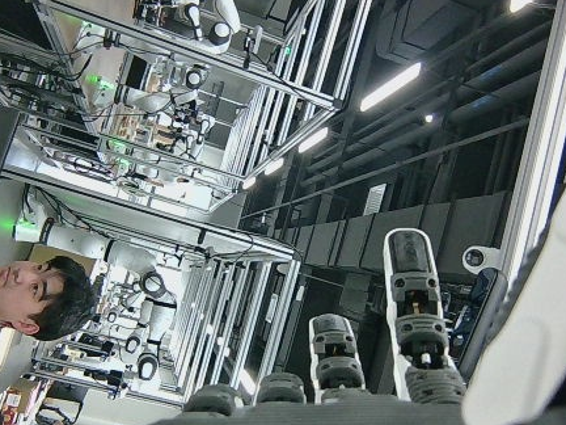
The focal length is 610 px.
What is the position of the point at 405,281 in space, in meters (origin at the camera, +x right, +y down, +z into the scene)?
(0.054, 0.030, 0.265)

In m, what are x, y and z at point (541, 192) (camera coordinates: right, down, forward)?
(0.288, -0.023, 0.673)

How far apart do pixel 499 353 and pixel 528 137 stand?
24.28 inches

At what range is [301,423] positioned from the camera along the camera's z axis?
0.554ft

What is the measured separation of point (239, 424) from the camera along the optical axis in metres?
0.166

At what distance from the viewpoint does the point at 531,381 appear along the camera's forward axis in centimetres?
12.9

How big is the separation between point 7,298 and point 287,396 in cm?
128.6

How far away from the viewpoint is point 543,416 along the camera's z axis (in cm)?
12.2

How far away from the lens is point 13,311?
4.536 ft

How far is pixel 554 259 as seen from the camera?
13.9 cm

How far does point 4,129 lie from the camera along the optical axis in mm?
727

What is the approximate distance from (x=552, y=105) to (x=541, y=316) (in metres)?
0.620

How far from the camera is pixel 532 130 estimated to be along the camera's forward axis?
0.696 meters

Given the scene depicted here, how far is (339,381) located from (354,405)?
0.175 feet

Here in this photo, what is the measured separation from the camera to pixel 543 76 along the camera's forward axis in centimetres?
71.0

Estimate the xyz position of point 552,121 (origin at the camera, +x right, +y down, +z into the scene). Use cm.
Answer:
(30.2, -10.2, 68.2)
